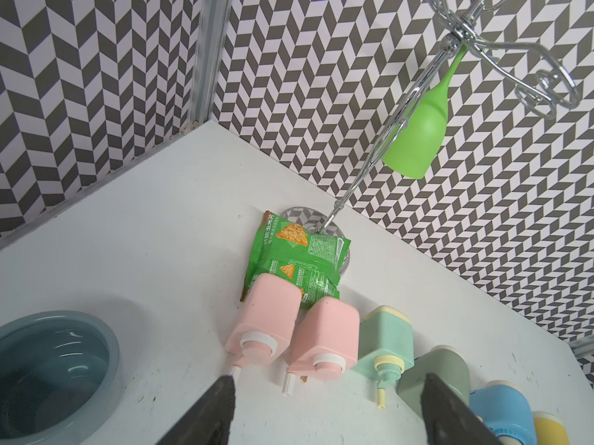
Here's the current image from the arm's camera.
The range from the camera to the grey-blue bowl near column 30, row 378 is 0.195 meters.
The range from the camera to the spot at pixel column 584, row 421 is 0.472 meters.
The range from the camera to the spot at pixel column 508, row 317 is 0.611 meters.
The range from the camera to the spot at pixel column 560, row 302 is 0.599 meters.
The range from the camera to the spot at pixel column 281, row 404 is 0.272 meters.
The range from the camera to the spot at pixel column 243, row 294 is 0.317 meters.
